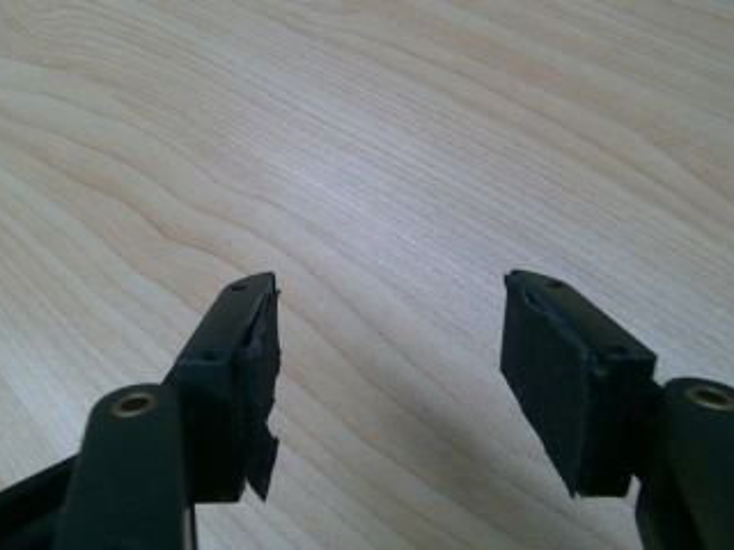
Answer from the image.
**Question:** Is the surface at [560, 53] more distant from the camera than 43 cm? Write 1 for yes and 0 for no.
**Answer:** 0

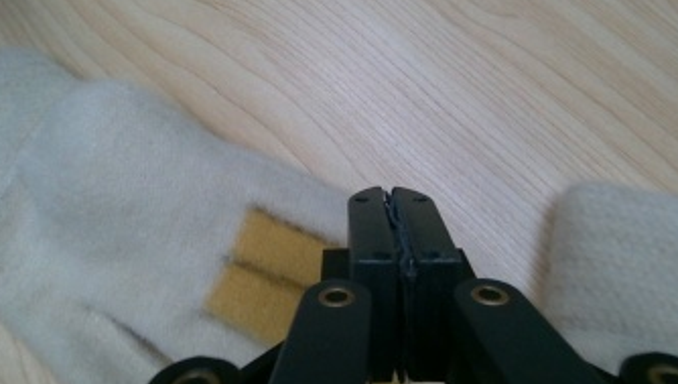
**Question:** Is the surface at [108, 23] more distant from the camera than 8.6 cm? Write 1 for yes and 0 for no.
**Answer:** 1

